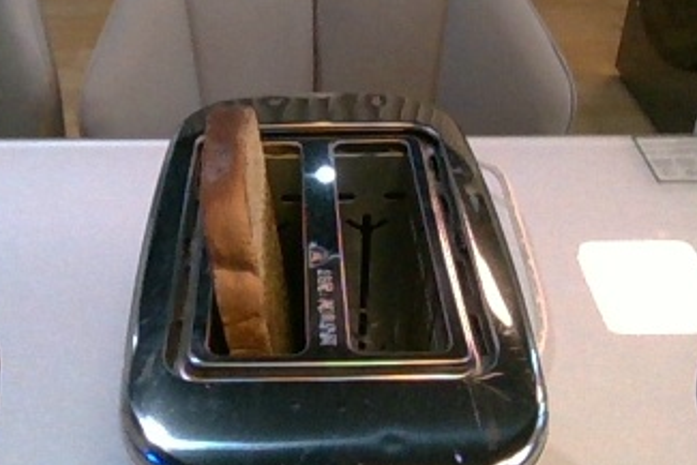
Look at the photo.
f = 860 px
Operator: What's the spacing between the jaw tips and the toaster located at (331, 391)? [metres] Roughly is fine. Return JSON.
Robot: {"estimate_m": 0.20}
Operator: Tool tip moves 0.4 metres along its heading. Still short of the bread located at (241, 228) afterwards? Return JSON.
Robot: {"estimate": false}
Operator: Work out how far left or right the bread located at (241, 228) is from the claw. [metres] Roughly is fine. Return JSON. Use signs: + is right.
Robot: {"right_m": -0.02}
